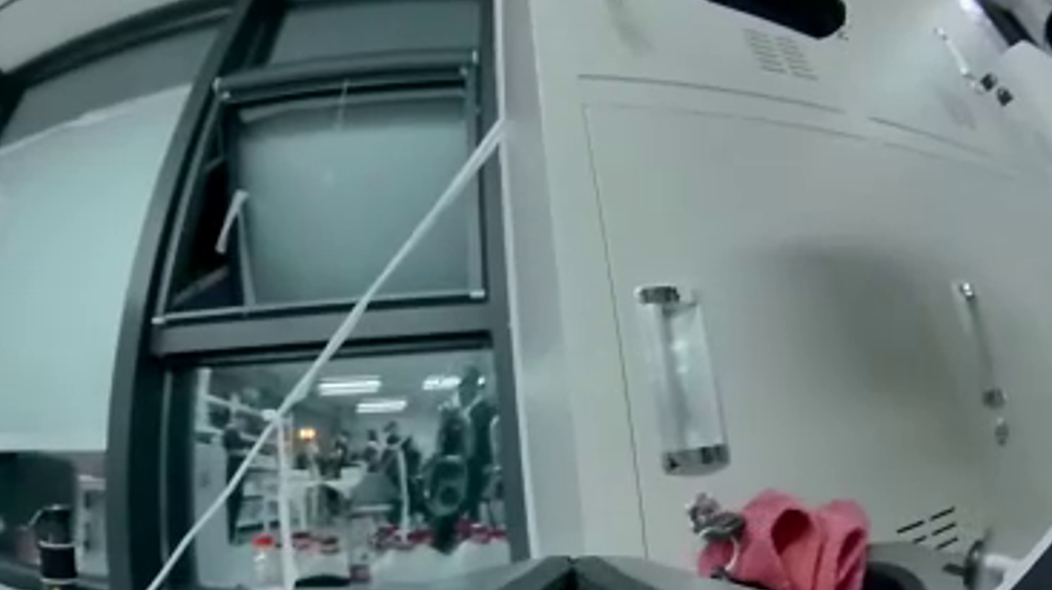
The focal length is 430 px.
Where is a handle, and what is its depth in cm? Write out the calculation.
Location: (695, 442)
Edge pixels: (668, 286), (698, 470)
Apparent size = sqrt((698 - 668)**2 + (470 - 286)**2) = 186 px
Actual size ~ 10.5 cm
Depth = focal length * actual size / apparent size = 430 * 10.5 / 186 = 24.3 cm
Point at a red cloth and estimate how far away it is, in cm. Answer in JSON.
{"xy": [795, 551], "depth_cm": 16.0}
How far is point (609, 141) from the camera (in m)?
0.274
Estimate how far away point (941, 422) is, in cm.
24.9
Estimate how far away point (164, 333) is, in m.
0.840
